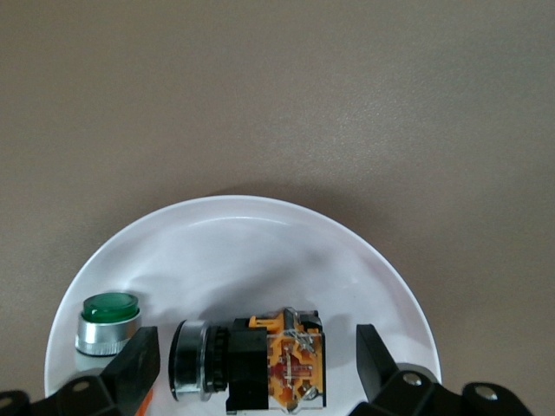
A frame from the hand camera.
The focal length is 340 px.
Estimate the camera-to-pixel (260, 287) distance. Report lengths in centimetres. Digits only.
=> 16.9
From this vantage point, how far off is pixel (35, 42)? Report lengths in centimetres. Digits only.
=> 16.7
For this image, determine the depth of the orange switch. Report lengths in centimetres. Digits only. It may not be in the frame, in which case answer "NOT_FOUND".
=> 14.4
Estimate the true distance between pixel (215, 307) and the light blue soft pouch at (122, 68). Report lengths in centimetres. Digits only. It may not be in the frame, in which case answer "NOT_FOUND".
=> NOT_FOUND
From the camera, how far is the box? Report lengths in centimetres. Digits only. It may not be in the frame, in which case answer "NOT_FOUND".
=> NOT_FOUND
